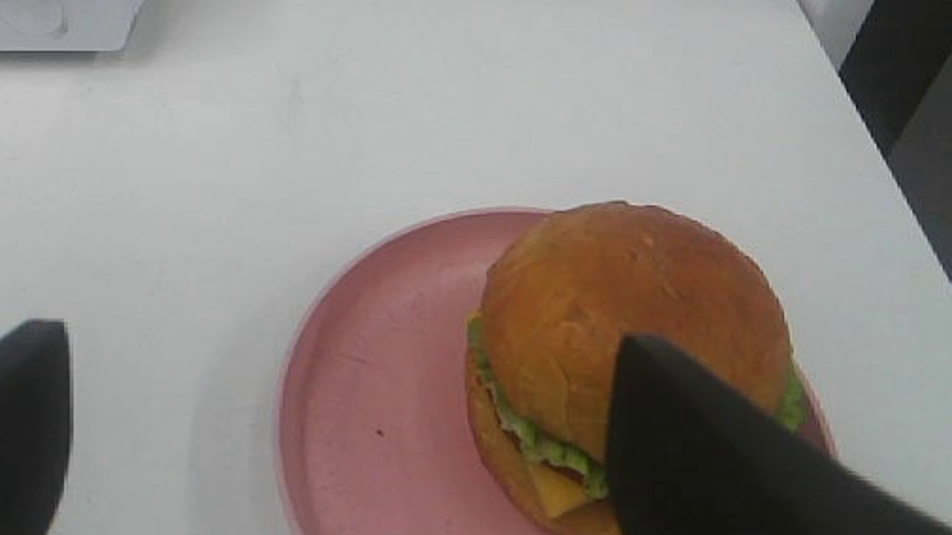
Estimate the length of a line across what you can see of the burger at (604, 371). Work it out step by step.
Real size ~ 11.8 cm
Edge pixels: (475, 439), (770, 286)
Size in pixels = sqrt((770 - 475)**2 + (439 - 286)**2) = 332 px
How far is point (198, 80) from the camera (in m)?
0.52
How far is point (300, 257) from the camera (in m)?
0.44
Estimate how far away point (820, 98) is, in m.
0.51
